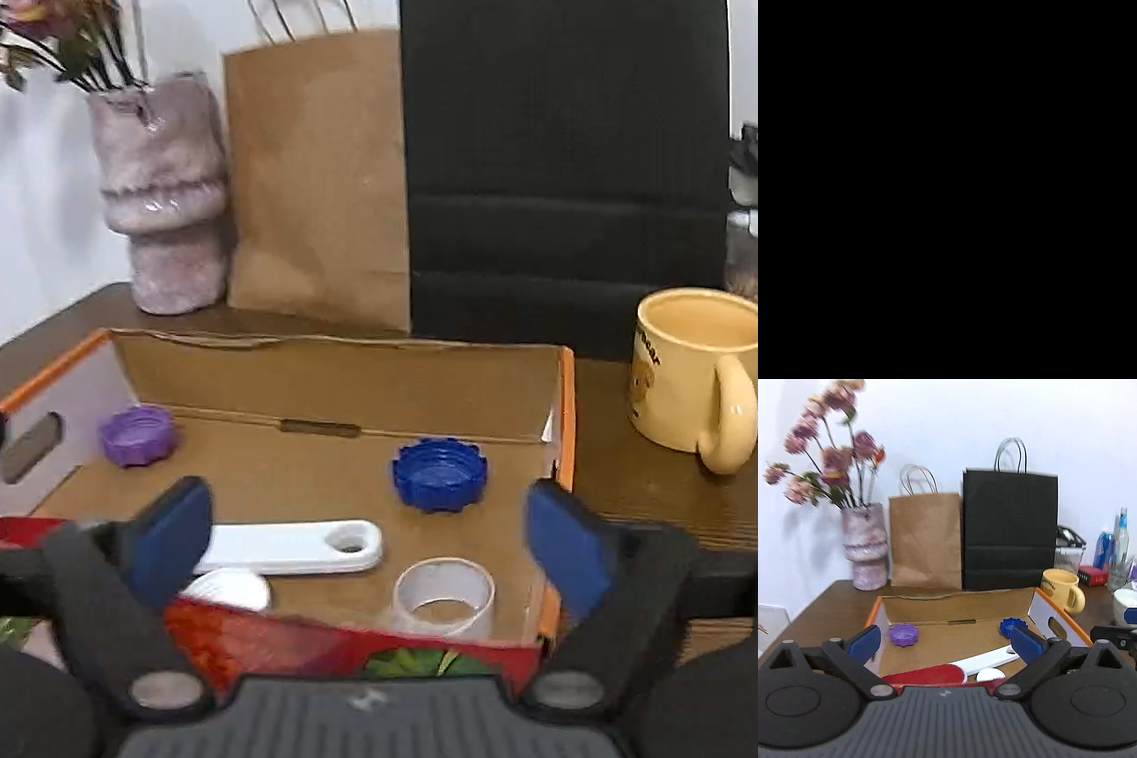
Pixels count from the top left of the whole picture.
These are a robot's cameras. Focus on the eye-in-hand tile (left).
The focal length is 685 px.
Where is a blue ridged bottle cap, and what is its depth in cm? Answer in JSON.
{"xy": [441, 472], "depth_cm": 37.0}
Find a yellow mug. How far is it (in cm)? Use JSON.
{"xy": [704, 378], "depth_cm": 36.5}
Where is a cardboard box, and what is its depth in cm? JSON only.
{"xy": [331, 391], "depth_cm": 44.3}
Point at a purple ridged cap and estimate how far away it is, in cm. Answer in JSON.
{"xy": [135, 433], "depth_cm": 43.1}
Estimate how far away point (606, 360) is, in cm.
51.6
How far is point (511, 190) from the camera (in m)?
0.501
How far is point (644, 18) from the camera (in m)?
0.411
